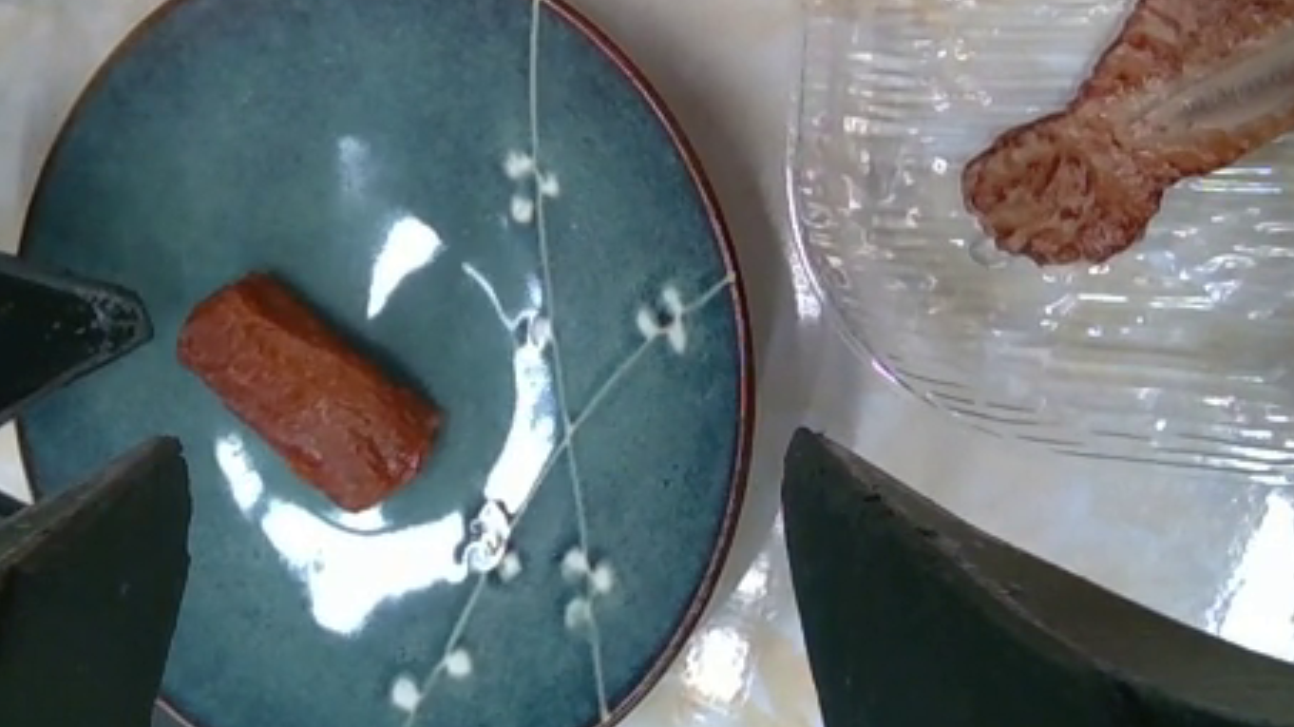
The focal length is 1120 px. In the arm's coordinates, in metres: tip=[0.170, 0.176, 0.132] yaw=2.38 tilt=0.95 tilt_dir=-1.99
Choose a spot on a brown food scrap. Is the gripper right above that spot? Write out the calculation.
Brown food scrap: at (352, 426)
Going straight down, the gripper lands at: (697, 400)
Gap right in the image ≈ -0.087 m
Gap up in the image ≈ -0.010 m
Image right, in the arm's axes = (cos(yaw), sin(yaw)) = (cos(2.38), sin(2.38)) = (-0.724, 0.690)
Image up, in the arm's axes = (-sin(yaw), cos(yaw)) = (-0.690, -0.724)
Move = gap right × image right + gap up × image up = -0.087 × (-0.724, 0.690) + (-0.010) × (-0.690, -0.724) = (0.070, -0.053) m
Target = tip + move = (0.170, 0.176) + (0.070, -0.053) = (0.240, 0.123) m
Length of the move = √(0.070² + (-0.053)²) = 0.088 m
Lined up (within 0.02 m)? 0.088 ≥ 0.02, so no
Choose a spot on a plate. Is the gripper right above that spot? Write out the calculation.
Plate: at (363, 118)
Going straight down, the gripper lands at: (697, 400)
Gap right in the image ≈ -0.089 m
Gap up in the image ≈ 0.067 m
Image right, in the arm's axes = (cos(yaw), sin(yaw)) = (cos(2.38), sin(2.38)) = (-0.724, 0.690)
Image up, in the arm's axes = (-sin(yaw), cos(yaw)) = (-0.690, -0.724)
Move = gap right × image right + gap up × image up = -0.089 × (-0.724, 0.690) + 0.067 × (-0.690, -0.724) = (0.018, -0.110) m
Target = tip + move = (0.170, 0.176) + (0.018, -0.110) = (0.188, 0.066) m
Length of the move = √(0.018² + (-0.110)²) = 0.111 m
Lined up (within 0.02 m)? 0.111 ≥ 0.02, so no
